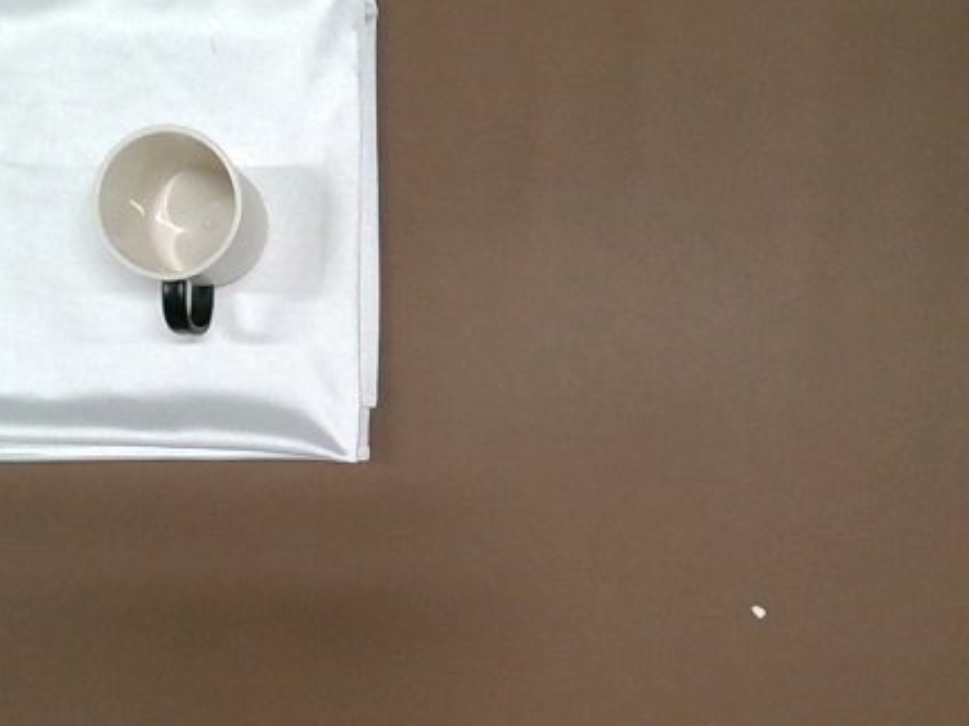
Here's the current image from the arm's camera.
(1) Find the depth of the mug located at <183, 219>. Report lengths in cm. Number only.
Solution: 62.0
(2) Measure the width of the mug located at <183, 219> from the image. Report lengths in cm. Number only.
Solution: 10.2
